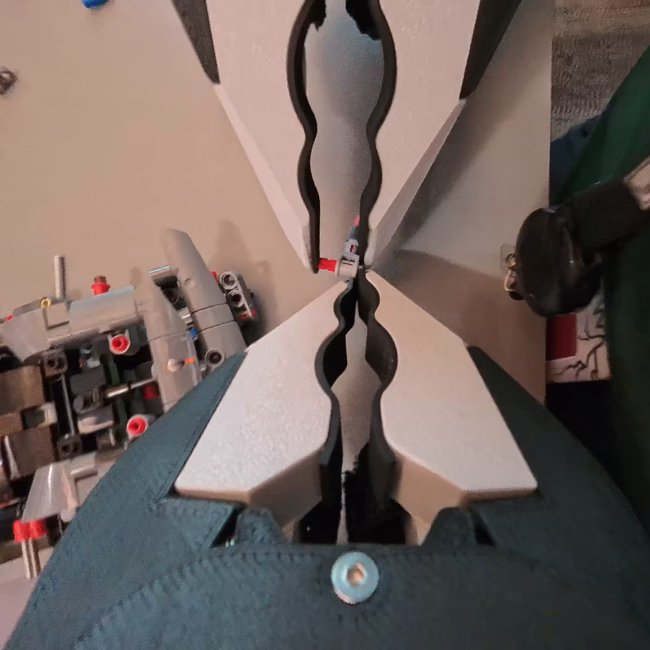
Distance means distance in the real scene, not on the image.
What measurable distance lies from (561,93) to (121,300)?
3.541 ft

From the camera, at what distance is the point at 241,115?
10.3cm

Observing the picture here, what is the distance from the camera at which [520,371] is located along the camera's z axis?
0.145 meters

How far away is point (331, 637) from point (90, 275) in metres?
0.208

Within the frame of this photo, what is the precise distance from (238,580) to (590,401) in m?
0.135

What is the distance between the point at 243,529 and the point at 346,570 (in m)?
0.018

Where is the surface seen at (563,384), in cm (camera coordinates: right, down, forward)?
(9.5, 2.3, 13.9)

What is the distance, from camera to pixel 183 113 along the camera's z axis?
0.649ft

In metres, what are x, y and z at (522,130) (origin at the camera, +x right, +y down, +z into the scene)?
(0.086, -0.084, 0.151)

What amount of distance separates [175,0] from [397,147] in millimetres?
63

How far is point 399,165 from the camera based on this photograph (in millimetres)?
108

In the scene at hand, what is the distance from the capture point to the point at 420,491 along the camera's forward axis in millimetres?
67

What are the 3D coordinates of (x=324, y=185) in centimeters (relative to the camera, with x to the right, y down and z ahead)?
(0.1, -6.6, 17.4)

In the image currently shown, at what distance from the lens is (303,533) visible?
0.160 m

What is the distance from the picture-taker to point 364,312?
0.408 ft

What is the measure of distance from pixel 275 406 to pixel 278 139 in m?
0.074

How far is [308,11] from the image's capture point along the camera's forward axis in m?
0.088

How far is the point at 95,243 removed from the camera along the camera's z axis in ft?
0.672
